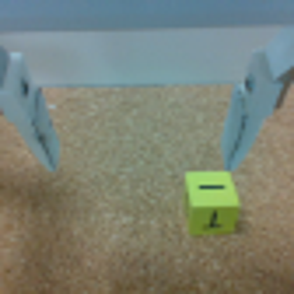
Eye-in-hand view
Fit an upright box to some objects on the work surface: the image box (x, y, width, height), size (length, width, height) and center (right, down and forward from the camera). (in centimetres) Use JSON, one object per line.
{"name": "yellow-green cube", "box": [186, 172, 56, 62], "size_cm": [3.6, 3.3, 3.5], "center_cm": [4.7, 4.3, 27.9]}

